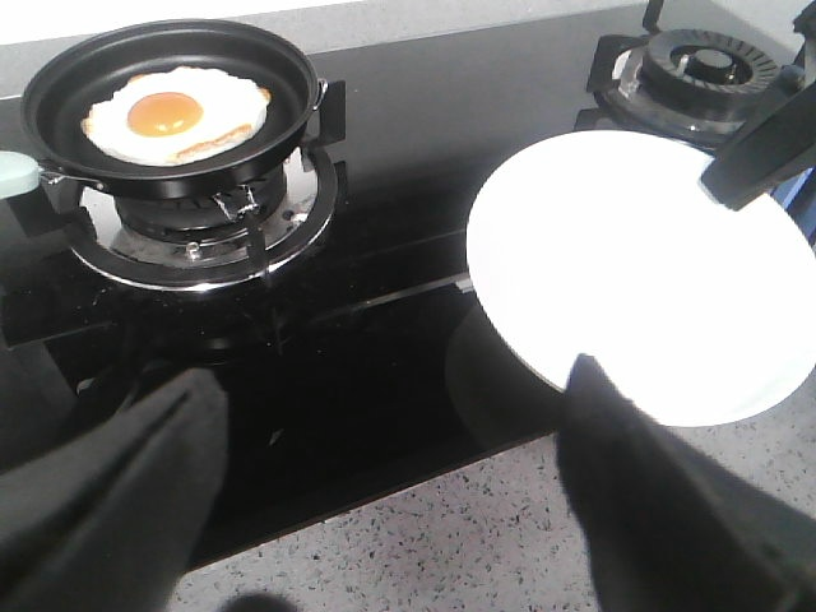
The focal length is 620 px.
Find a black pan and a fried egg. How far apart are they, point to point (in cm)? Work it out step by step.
Black pan: at (83, 75), depth ≈ 38.9 cm
Fried egg: at (182, 115), depth ≈ 36.5 cm
Difference in the image plane ≈ 7.6 cm
Depth difference = 38.9 − 36.5 = 2.4 cm
Total distance = √(difference in the image plane² + depth difference²) = √(7.6² + 2.4²) = 8.0 cm
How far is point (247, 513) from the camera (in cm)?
28.5
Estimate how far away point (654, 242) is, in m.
0.339
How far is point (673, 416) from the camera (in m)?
0.282
